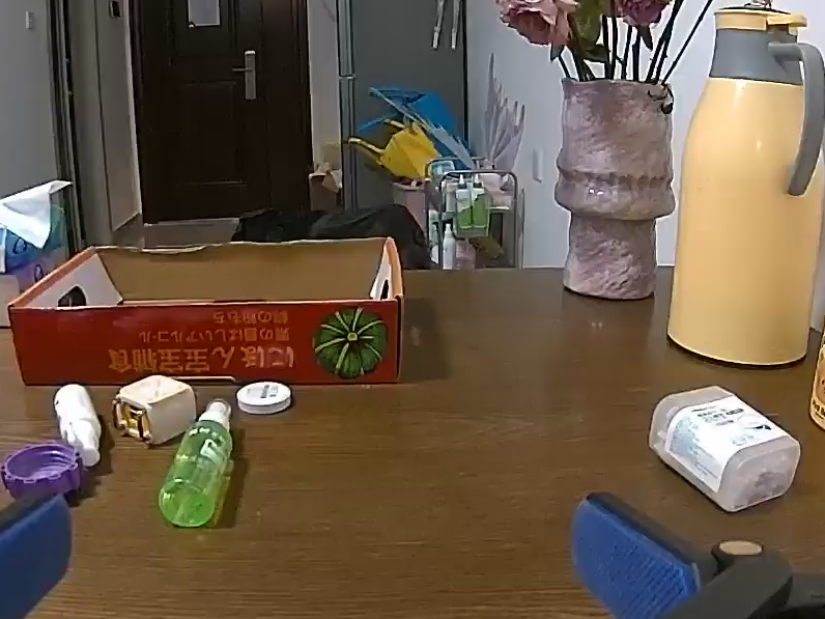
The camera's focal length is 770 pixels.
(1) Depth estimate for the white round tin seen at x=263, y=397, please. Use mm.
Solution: 581
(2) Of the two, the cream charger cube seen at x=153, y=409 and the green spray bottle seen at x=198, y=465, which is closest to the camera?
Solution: green spray bottle
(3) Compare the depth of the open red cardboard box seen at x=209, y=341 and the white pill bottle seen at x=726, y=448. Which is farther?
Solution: open red cardboard box
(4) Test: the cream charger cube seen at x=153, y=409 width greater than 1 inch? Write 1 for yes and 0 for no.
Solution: 1
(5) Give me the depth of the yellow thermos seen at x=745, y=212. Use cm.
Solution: 58.4
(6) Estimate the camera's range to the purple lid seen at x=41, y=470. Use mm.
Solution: 484
